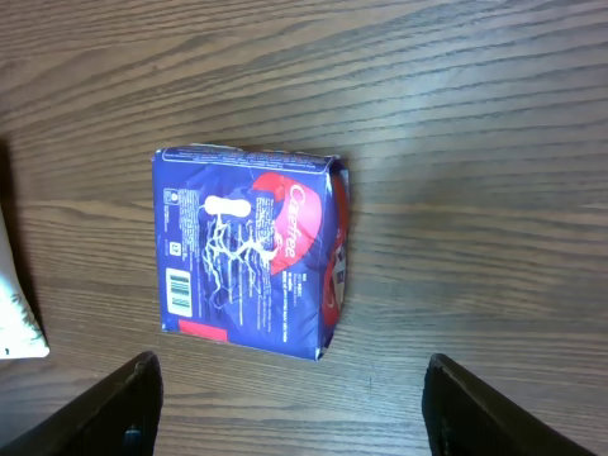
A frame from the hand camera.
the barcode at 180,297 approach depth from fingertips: 0.16 m
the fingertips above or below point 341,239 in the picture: below
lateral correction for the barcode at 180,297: left
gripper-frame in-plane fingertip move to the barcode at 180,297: left: 0.07 m, then down: 0.09 m
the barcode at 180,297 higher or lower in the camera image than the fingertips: higher
